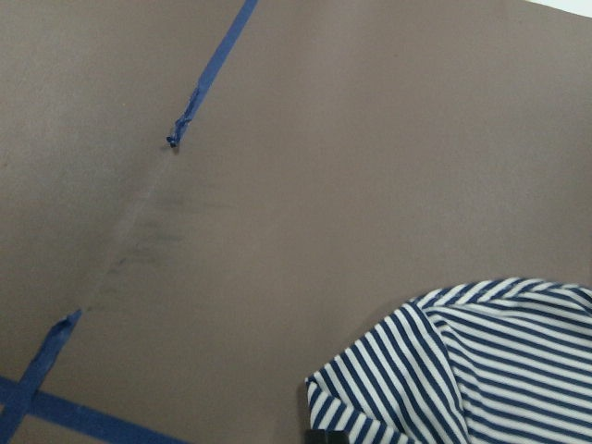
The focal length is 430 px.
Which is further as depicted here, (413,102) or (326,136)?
(413,102)

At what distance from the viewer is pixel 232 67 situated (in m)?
0.305

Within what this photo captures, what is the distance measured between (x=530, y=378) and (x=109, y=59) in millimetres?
323

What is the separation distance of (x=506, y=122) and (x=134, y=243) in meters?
0.257

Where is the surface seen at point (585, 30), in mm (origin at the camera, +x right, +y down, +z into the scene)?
(246, -165, 362)

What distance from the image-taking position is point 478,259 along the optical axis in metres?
0.245

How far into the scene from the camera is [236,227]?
0.793ft

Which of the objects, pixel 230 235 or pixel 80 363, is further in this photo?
pixel 230 235

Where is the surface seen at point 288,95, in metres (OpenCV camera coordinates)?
(-0.006, -0.089, 0.296)

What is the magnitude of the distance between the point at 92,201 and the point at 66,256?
0.035 m

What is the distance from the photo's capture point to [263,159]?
0.876 feet

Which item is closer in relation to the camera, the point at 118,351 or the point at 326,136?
the point at 118,351

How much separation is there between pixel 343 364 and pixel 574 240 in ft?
0.533

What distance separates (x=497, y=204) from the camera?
10.40 inches

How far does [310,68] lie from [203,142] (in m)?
0.101

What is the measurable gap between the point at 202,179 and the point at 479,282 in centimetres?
16.8

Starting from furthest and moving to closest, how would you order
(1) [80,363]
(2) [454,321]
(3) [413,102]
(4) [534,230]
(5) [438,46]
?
(5) [438,46], (3) [413,102], (4) [534,230], (2) [454,321], (1) [80,363]

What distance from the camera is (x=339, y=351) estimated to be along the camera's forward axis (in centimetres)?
21.2

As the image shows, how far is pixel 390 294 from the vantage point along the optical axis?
0.753 ft

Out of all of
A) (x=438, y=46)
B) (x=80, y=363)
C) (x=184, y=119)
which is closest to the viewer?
(x=80, y=363)

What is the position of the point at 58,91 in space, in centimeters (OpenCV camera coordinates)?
(-15.6, -8.8, 28.2)

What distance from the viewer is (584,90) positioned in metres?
0.324

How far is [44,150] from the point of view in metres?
0.258
